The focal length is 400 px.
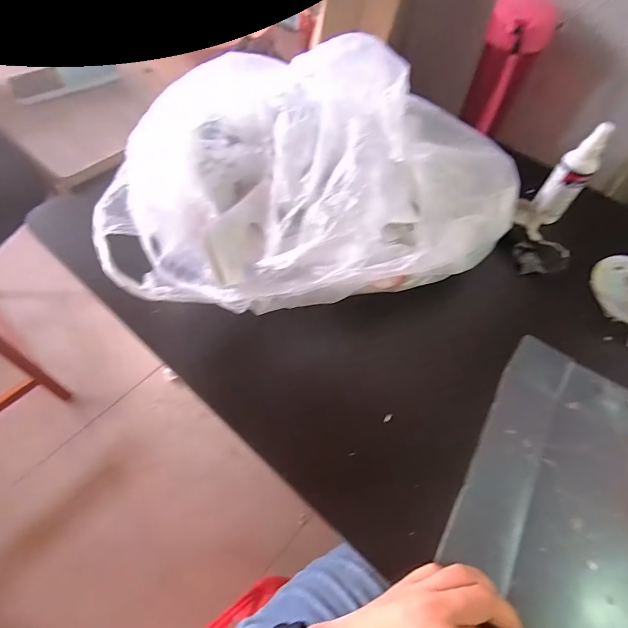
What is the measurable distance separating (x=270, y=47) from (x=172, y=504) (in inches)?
42.97

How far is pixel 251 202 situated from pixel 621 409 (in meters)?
0.43

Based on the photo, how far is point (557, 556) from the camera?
329mm

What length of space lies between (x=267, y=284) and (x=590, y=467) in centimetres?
35.4

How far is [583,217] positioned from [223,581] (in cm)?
111.9

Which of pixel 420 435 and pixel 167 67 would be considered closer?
pixel 420 435

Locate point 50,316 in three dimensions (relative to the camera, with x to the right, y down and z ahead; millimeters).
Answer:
(-911, 10, 1370)

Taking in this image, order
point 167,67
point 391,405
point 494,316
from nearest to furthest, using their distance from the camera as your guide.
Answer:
point 494,316, point 391,405, point 167,67

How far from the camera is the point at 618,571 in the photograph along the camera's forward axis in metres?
0.32

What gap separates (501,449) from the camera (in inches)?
14.59

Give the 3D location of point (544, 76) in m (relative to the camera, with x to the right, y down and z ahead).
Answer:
(0.311, -0.320, 0.535)

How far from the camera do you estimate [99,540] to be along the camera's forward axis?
3.149 ft

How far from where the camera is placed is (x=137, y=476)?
3.494 ft

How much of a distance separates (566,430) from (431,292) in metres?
0.25

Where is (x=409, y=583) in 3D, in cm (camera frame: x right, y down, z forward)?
(7.0, 19.6, 28.9)

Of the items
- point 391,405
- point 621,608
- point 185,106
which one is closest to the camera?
point 621,608

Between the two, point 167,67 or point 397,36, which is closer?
point 397,36

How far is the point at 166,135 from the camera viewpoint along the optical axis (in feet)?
1.34

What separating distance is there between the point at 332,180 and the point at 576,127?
42.6cm

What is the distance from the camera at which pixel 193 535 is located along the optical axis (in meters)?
1.05

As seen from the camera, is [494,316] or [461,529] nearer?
[461,529]

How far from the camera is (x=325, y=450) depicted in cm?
59.9

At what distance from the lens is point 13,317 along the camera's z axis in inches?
50.44
